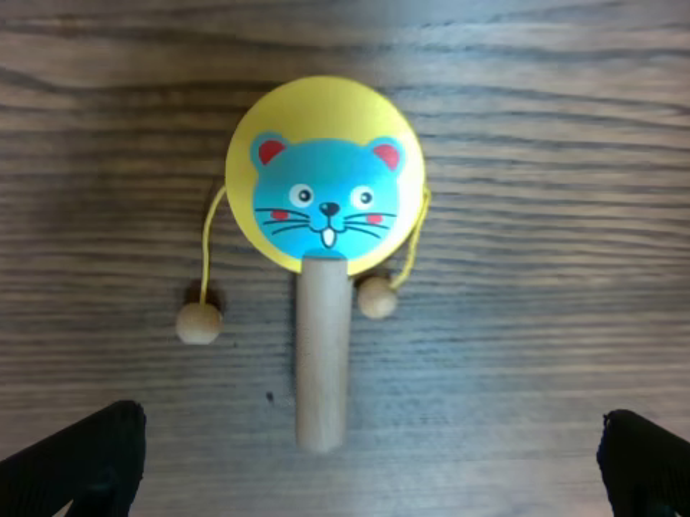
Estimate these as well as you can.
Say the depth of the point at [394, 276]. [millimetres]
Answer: 136 millimetres
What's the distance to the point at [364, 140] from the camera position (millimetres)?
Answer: 113 millimetres
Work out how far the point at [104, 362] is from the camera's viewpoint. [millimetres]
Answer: 145 millimetres
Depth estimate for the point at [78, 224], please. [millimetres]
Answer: 130 millimetres
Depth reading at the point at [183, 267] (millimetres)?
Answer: 134 millimetres
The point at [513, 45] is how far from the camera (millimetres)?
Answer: 114 millimetres
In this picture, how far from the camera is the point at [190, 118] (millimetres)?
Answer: 120 millimetres
